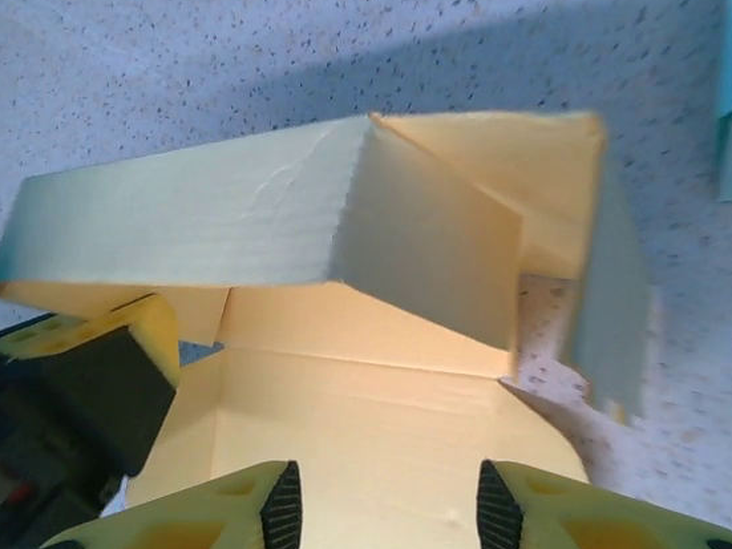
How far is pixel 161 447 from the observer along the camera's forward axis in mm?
237

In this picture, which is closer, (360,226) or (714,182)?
(360,226)

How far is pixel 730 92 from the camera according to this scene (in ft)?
0.408

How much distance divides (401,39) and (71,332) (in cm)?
18.0

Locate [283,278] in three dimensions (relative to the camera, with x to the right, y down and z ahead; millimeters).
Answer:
(-16, 1, 101)

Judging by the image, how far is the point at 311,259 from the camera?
0.326 ft

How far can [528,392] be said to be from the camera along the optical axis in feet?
0.589

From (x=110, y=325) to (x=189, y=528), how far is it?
14.3cm

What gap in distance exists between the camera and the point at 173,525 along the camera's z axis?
0.229 ft

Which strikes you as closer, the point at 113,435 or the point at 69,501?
the point at 69,501

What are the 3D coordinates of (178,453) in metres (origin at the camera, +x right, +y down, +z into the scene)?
(-0.088, 0.084, 0.243)

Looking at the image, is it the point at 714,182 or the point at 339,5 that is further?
the point at 339,5

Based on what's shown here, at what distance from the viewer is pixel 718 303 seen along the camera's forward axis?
153 mm

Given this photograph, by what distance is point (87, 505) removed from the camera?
15.8 cm

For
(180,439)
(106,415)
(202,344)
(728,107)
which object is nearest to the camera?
(728,107)

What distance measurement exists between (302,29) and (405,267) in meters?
0.201

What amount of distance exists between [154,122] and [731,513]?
1.091 feet

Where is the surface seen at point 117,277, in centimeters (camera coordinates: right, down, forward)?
(-6.4, 0.1, 13.6)

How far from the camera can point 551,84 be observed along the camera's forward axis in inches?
7.54

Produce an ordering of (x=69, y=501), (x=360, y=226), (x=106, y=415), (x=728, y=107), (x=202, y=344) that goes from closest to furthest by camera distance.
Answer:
(x=360, y=226) → (x=728, y=107) → (x=69, y=501) → (x=106, y=415) → (x=202, y=344)

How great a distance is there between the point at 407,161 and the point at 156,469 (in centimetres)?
19.7

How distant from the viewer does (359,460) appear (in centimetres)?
21.1

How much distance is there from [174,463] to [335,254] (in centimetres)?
18.9
